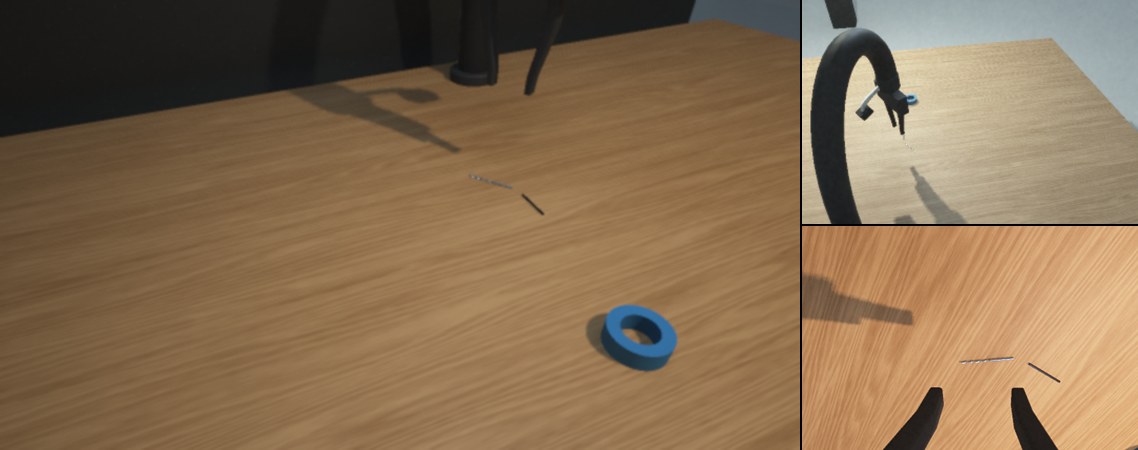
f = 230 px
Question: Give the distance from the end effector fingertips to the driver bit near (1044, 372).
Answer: 13.9 centimeters

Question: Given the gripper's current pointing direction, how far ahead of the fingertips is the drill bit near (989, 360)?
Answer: 11.2 centimeters

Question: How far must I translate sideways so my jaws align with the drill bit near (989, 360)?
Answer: Right by 0.7 centimeters

